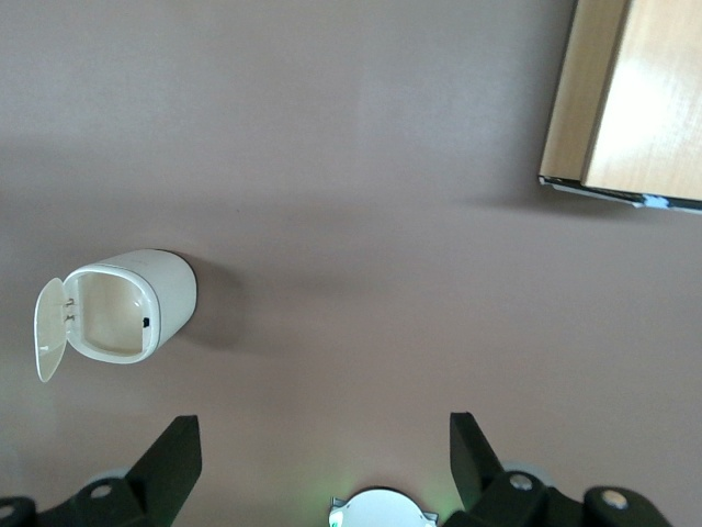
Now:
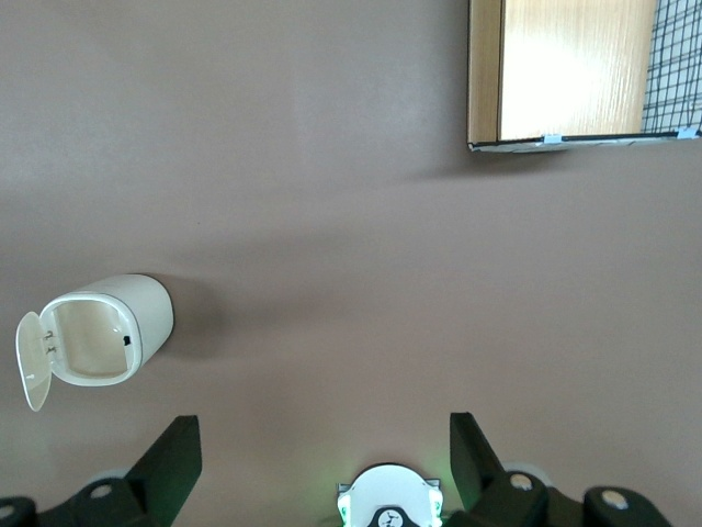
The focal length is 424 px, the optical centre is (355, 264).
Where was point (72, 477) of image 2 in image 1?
[72, 437]
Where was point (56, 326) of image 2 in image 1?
[78, 294]
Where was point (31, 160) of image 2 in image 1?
[80, 117]
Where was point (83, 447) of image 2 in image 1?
[86, 411]
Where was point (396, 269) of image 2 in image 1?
[435, 294]
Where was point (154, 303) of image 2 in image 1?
[178, 285]
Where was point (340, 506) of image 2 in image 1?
[331, 521]
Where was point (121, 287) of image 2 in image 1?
[148, 264]
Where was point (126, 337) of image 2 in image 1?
[146, 319]
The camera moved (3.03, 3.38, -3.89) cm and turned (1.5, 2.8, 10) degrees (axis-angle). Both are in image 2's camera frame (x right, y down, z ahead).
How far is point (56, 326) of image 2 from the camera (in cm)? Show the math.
Match in image 1: (78, 294)
Lens distortion: small
With the camera's turn undone = (78, 294) rotated by (-1.5, -2.8, -10) degrees = (57, 358)
Disparity in y = 358 − 326 = 32 px
Pixels from centre = 358 − 264 = 94 px
Depth = (focal length × move down − pixels from centre × move ahead) ÷ disparity = (424 × 3.38 − 94 × (-3.89)) ÷ 32 = (1433.12 − (-365.66)) ÷ 32 = 1798.78 ÷ 32 = 56.2 cm
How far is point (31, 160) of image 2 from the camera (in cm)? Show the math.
Match in image 1: (80, 117)
Lens distortion: small
With the camera's turn undone = (80, 117) rotated by (-1.5, -2.8, -10) degrees = (31, 177)
Disparity in y = 177 − 160 = 17 px
Pixels from centre = 177 − 264 = -87 px
Depth = (focal length × move down − pixels from centre × move ahead) ÷ disparity = (424 × 3.38 − (-87) × (-3.89)) ÷ 17 = (1433.12 − 338.43) ÷ 17 = 1094.69 ÷ 17 = 64.4 cm
